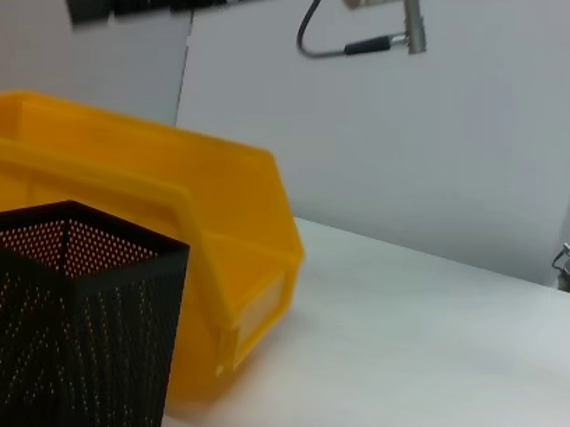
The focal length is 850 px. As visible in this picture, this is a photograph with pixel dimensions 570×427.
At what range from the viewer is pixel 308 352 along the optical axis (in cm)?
54.9

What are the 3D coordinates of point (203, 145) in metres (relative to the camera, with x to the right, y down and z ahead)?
(-0.051, -0.043, 0.534)

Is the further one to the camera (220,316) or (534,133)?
(534,133)

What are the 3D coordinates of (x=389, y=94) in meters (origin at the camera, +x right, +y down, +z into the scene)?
(0.101, -0.116, 0.837)

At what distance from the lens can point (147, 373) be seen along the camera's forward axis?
356 mm

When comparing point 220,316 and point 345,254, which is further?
point 345,254

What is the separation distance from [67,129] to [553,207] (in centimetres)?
48.4

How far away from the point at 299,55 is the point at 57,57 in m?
0.275

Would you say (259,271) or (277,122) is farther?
(277,122)

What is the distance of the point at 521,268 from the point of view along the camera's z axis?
84.7cm

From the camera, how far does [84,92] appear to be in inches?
27.57

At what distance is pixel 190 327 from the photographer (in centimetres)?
42.7

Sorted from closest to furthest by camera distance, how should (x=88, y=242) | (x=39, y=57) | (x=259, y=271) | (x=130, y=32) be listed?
(x=88, y=242), (x=259, y=271), (x=39, y=57), (x=130, y=32)

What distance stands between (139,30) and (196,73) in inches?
4.69

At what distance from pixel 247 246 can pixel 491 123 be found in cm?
37.5

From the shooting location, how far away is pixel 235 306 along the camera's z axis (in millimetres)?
434

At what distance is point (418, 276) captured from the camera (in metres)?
0.747

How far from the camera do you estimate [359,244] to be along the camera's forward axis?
808 mm

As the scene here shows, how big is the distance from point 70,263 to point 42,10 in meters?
0.292

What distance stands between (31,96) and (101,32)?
159mm

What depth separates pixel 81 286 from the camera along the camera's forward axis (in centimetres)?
30.1

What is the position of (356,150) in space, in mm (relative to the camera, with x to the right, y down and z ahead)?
(72, -63, 855)

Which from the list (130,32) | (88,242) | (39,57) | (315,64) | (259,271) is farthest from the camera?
(315,64)
